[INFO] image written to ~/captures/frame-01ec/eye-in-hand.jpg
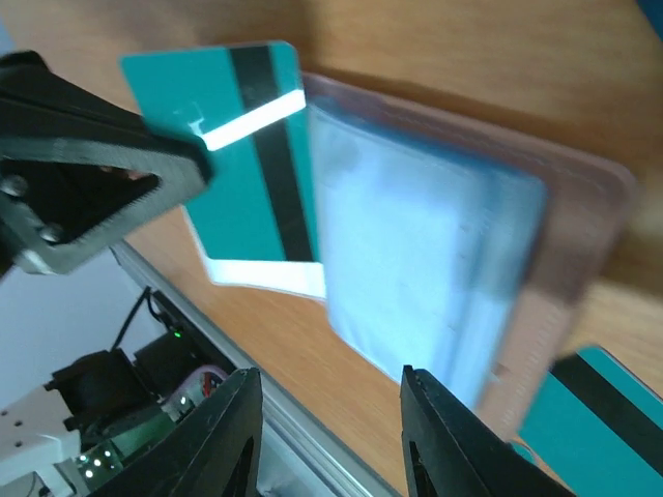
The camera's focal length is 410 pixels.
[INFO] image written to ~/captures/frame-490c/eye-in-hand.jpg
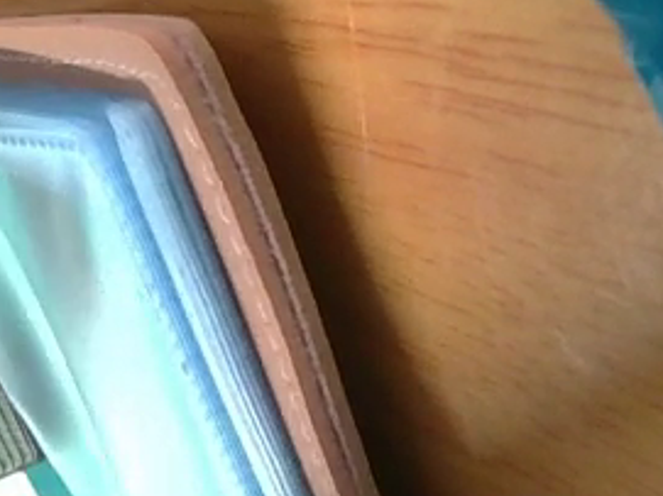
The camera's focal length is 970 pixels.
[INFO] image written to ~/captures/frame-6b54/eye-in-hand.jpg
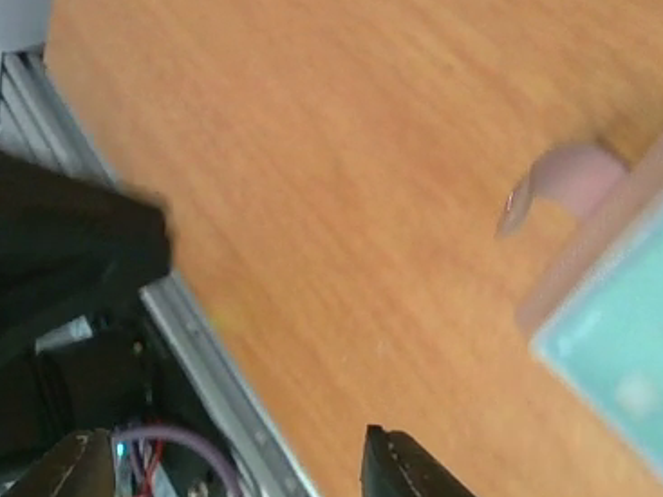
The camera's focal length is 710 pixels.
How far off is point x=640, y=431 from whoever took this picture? Estimated at 213mm.
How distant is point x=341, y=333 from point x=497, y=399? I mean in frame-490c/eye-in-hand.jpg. Roughly 19mm in a straight line.
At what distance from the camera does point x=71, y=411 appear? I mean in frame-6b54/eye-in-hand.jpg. The camera is 401mm from point x=71, y=411.
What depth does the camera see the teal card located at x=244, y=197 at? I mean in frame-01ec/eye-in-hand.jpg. 145mm.
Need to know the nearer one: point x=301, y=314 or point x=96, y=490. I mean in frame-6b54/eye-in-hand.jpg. Point x=96, y=490, by the look of it.
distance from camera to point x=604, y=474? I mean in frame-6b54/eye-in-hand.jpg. Maybe 238mm.
